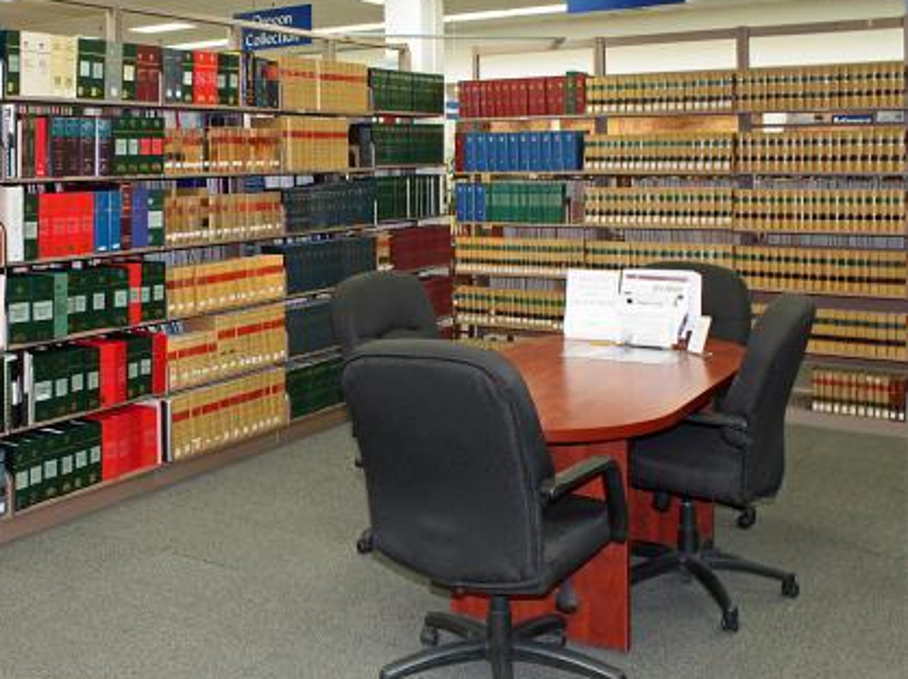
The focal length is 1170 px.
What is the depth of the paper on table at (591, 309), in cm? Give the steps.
Edge pixels: (591, 269), (591, 341)
Physical size: about 28.9 cm
Apparent size = 341 - 269 = 72 px
Distance from the camera = focal length * physical size / apparent size = 1170 * 28.9 / 72 = 469.6 cm
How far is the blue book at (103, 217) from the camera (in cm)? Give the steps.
Edge pixels: (102, 191), (102, 251)
Physical size: about 27.1 cm
Apparent size = 251 - 191 = 60 px
Distance from the camera = focal length * physical size / apparent size = 1170 * 27.1 / 60 = 528.5 cm
